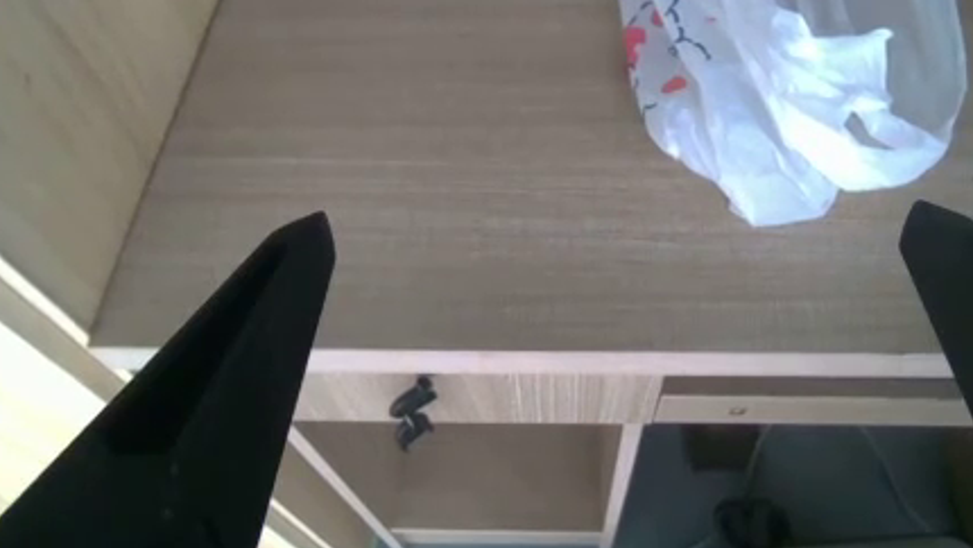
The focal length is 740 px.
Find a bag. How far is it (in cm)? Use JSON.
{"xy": [784, 93], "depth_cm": 34.9}
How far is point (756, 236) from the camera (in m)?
0.43
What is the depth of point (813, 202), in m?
0.41
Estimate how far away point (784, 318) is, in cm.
39.9
